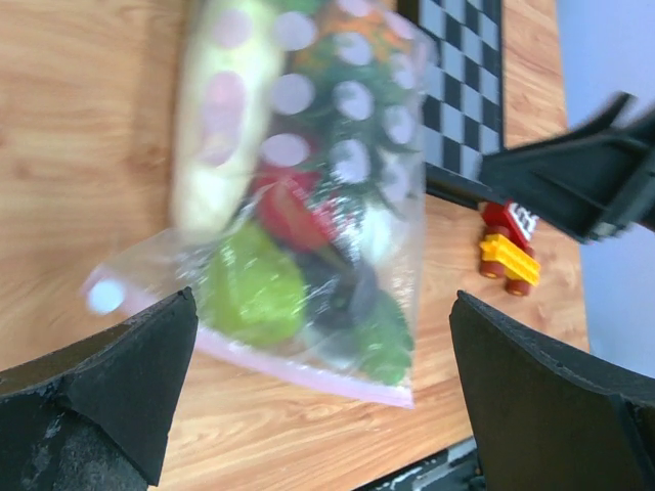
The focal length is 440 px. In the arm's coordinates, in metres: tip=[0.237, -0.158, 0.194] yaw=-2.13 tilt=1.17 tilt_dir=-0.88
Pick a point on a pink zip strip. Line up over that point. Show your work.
Pink zip strip: at (292, 368)
Going straight down, the gripper lands at: (154, 311)
Gap right in the image ~ 0.077 m
Gap up in the image ~ -0.036 m
Image right, in the arm's axes = (cos(yaw), sin(yaw)) = (cos(-2.13), sin(-2.13)) = (-0.531, -0.848)
Image up, in the arm's axes = (-sin(yaw), cos(yaw)) = (0.848, -0.531)
Move = gap right * image right + gap up * image up = 0.077 * (-0.531, -0.848) + (-0.036) * (0.848, -0.531) = (-0.071, -0.046) m
New position = tip + move = (0.237, -0.158) + (-0.071, -0.046) = (0.166, -0.204) m
Distance to move = sqrt((-0.071)**2 + (-0.046)**2) = 0.085 m
Lined up already (within 0.02 m)? 0.085 >= 0.02, so no
